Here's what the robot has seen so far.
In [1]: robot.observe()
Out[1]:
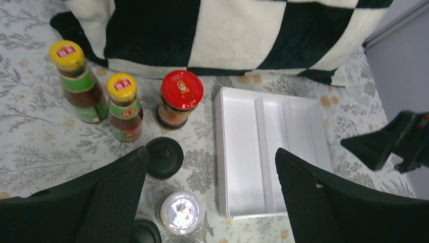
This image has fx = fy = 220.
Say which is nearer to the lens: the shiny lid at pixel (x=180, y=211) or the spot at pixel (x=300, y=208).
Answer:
Between the shiny lid at pixel (x=180, y=211) and the spot at pixel (x=300, y=208), the one that comes first in depth is the spot at pixel (x=300, y=208).
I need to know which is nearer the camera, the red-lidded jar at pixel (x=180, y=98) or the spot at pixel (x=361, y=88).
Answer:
Between the spot at pixel (x=361, y=88) and the red-lidded jar at pixel (x=180, y=98), the nearer to the camera turns out to be the red-lidded jar at pixel (x=180, y=98).
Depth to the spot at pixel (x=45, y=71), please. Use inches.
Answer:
As far as I can tell, the spot at pixel (x=45, y=71) is 15.9 in from the camera.
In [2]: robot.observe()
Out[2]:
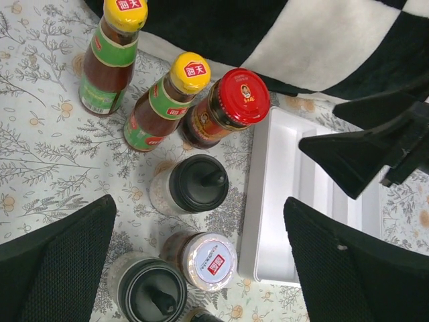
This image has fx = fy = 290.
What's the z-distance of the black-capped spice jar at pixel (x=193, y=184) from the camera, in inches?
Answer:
The camera depth at the black-capped spice jar at pixel (x=193, y=184) is 11.8 in.
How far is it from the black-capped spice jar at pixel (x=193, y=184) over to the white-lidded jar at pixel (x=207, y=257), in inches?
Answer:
The real-world distance between the black-capped spice jar at pixel (x=193, y=184) and the white-lidded jar at pixel (x=207, y=257) is approximately 3.1 in.
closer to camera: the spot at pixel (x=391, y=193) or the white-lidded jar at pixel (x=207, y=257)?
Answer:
Weighing the spot at pixel (x=391, y=193) against the white-lidded jar at pixel (x=207, y=257) for camera distance, the nearer is the white-lidded jar at pixel (x=207, y=257).
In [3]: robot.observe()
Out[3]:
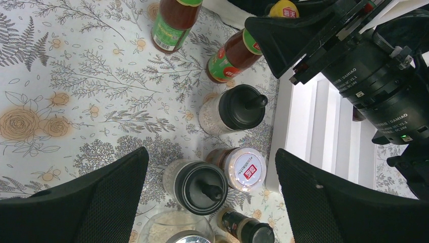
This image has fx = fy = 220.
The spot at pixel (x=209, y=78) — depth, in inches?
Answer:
The range from the camera to the spot at pixel (x=209, y=78) is 15.7 in.
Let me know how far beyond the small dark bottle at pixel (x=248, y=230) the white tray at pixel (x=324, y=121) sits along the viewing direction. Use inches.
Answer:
The depth gap between the small dark bottle at pixel (x=248, y=230) and the farther white tray at pixel (x=324, y=121) is 7.1 in.
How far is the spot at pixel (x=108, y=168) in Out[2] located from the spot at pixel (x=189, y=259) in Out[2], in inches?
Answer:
The distance from the spot at pixel (x=108, y=168) in Out[2] to the spot at pixel (x=189, y=259) in Out[2] is 6.4 in.
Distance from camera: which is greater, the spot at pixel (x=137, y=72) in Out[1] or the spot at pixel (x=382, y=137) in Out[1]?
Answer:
As for the spot at pixel (x=137, y=72) in Out[1] and the spot at pixel (x=382, y=137) in Out[1], the farther away is the spot at pixel (x=137, y=72) in Out[1].
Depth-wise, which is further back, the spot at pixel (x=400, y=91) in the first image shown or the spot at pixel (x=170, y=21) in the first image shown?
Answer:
Of the two, the spot at pixel (x=400, y=91) in the first image shown and the spot at pixel (x=170, y=21) in the first image shown, the farther is the spot at pixel (x=400, y=91) in the first image shown.
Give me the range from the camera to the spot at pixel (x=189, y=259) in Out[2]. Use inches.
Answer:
From the lens, the spot at pixel (x=189, y=259) in Out[2] is about 11.6 in away.
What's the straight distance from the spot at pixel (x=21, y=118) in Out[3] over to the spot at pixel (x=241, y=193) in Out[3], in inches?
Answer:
Taking depth into account, the spot at pixel (x=21, y=118) in Out[3] and the spot at pixel (x=241, y=193) in Out[3] are 13.7 in apart.
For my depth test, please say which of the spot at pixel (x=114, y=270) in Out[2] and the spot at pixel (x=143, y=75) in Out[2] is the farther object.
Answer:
Of the spot at pixel (x=114, y=270) in Out[2] and the spot at pixel (x=143, y=75) in Out[2], the one farther from the camera is the spot at pixel (x=143, y=75) in Out[2].
